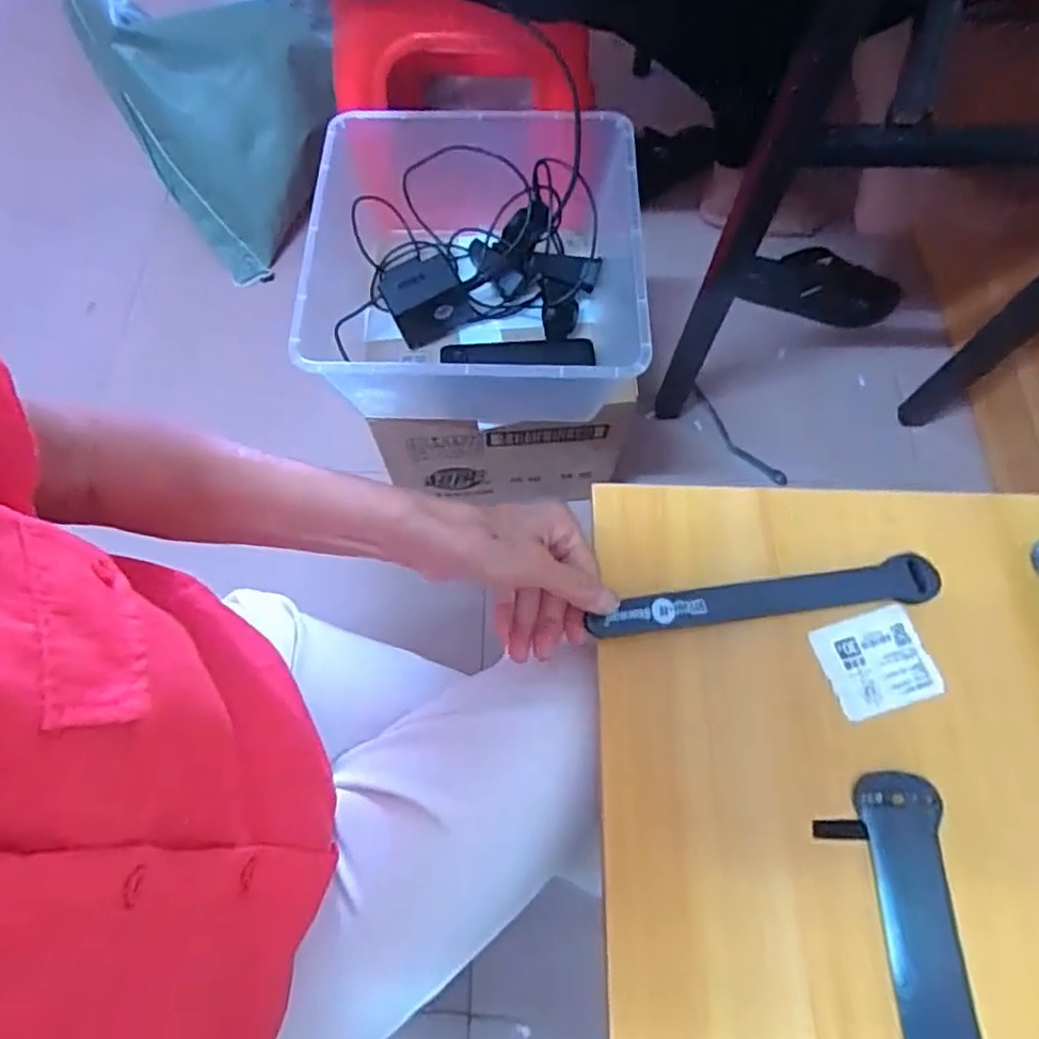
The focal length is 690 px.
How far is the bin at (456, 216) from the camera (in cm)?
68.6
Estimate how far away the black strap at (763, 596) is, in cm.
39.1
